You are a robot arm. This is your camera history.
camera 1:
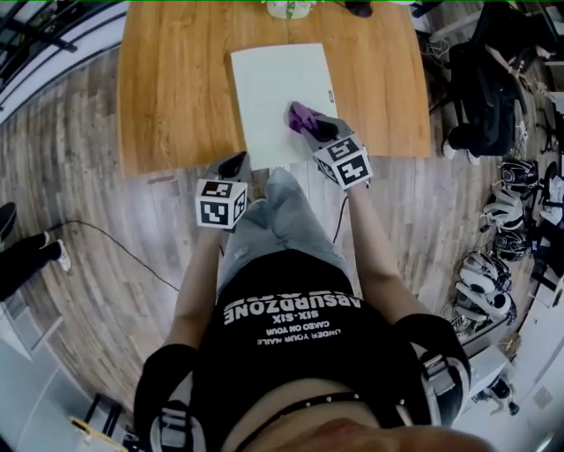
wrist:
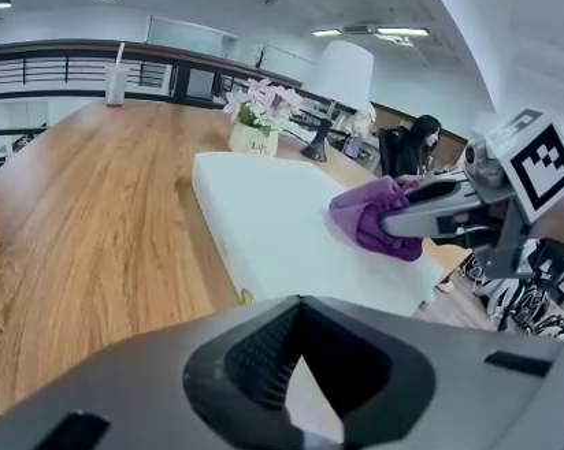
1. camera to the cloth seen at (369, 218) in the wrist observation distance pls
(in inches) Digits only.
8.4
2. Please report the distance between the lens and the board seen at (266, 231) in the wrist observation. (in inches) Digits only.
8.3
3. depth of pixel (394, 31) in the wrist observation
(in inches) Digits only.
98.2
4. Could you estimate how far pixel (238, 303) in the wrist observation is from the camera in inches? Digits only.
8.0
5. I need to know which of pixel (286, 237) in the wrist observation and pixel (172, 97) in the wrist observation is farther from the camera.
pixel (172, 97) in the wrist observation
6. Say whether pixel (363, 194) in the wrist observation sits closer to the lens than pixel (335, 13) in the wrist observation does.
yes
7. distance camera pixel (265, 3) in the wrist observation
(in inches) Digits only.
133.4
